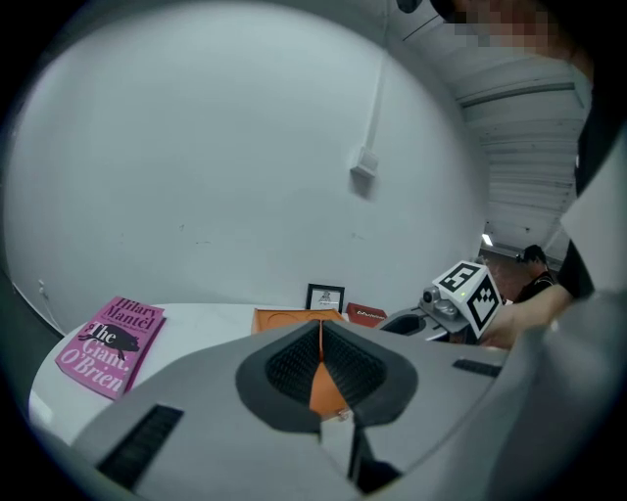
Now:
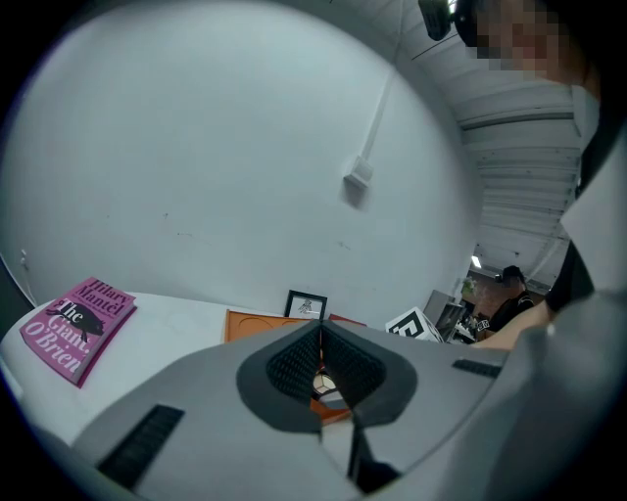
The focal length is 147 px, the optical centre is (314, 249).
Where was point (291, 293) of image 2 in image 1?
[310, 286]
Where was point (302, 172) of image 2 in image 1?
[309, 169]
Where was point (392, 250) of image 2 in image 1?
[402, 236]
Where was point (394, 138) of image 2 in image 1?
[395, 124]
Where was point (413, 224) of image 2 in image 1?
[421, 208]
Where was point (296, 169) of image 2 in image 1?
[303, 167]
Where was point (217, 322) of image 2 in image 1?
[246, 321]
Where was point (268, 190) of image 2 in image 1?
[279, 190]
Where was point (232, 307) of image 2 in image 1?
[259, 306]
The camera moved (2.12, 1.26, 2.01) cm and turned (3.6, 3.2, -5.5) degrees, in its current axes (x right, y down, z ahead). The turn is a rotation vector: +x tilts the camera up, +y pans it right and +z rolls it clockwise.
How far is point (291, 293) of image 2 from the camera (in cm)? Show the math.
Same point in image 1: (310, 286)
Lens distortion: small
Without the rotation = (310, 286) rotated by (-3.6, -3.2, 5.5) degrees = (298, 295)
Disparity in x = 298 - 291 = 7 px, too small to triangulate
Depth by eye ≈ 49.2 cm
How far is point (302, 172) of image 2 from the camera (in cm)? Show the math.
Same point in image 1: (309, 169)
Lens distortion: small
Without the rotation = (309, 169) rotated by (-3.6, -3.2, 5.5) degrees = (308, 180)
Disparity in y = 180 - 172 = 8 px, too small to triangulate
Depth by eye ≈ 43.6 cm
